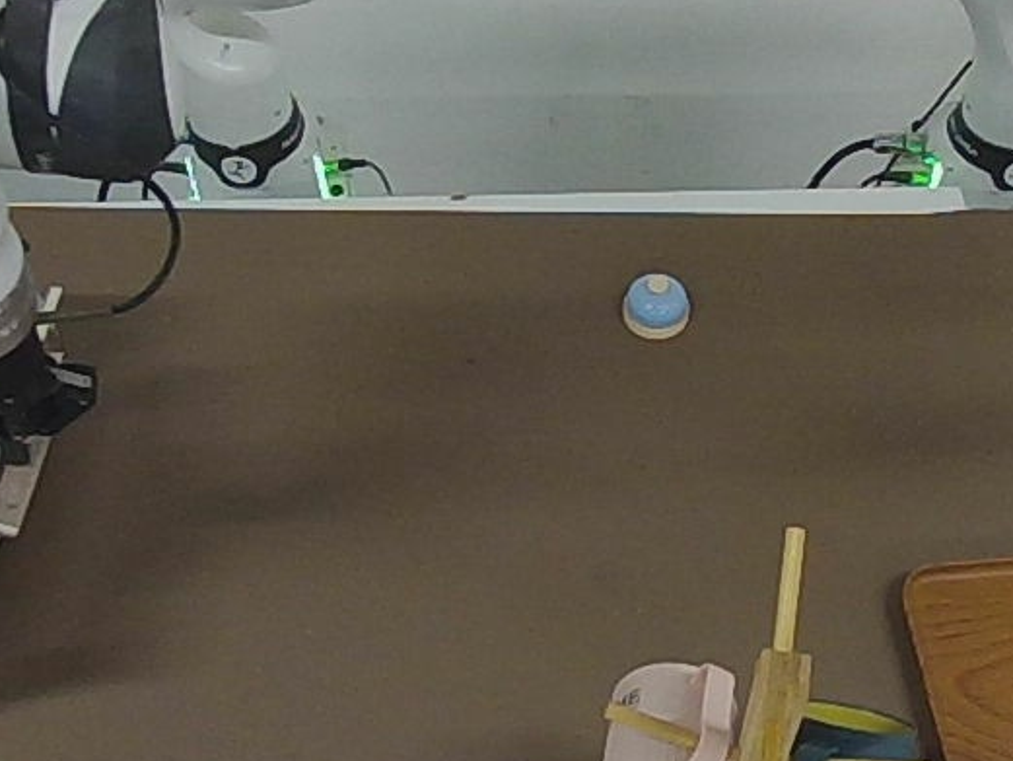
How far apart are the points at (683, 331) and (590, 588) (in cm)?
28.9
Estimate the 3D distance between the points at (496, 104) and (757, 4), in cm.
43.3
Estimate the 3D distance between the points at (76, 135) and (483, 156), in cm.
136.4
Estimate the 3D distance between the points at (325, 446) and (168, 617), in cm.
20.0
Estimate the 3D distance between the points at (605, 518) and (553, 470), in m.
0.07
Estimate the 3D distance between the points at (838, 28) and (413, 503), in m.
1.15
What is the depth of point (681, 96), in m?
1.90
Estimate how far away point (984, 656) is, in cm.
94.9
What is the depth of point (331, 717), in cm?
92.1
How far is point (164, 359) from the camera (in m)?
1.12
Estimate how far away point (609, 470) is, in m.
1.06
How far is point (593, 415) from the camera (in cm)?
109.3
